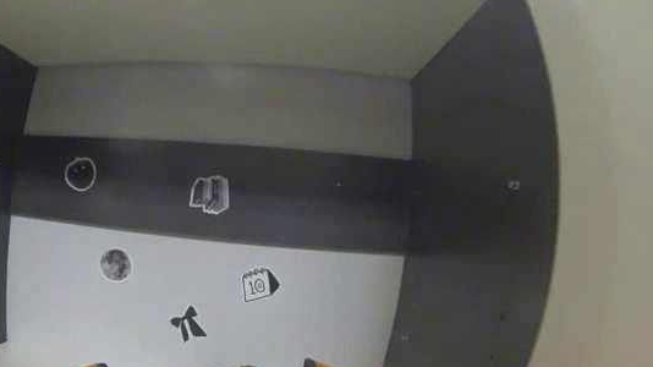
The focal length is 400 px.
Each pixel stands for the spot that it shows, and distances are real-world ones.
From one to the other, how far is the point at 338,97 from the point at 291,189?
5.51 inches

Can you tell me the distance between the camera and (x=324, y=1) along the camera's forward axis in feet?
1.018

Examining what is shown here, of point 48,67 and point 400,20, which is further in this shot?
point 48,67

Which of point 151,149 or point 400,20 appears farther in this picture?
point 151,149

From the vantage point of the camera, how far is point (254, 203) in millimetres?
447

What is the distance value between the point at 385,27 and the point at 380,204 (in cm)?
22.4

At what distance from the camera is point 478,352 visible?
245 millimetres

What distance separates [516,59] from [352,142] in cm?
25.3

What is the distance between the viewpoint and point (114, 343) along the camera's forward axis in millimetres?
399

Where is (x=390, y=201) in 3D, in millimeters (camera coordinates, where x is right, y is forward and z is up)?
(77, 464, -23)

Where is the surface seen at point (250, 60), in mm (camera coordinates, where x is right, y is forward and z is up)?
(-84, 443, 167)

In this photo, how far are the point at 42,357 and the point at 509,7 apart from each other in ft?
2.198

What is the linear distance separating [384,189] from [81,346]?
44.6cm

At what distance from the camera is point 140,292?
0.414m

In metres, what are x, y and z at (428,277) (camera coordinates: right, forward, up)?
(0.105, 0.371, -0.100)

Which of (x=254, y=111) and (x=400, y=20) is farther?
(x=254, y=111)

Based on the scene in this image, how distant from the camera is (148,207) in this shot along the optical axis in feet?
1.412

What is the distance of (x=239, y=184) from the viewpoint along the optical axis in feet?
1.468

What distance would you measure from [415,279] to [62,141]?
0.472 m

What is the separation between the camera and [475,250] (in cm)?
29.1

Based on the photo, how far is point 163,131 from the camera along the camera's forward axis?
44.4cm
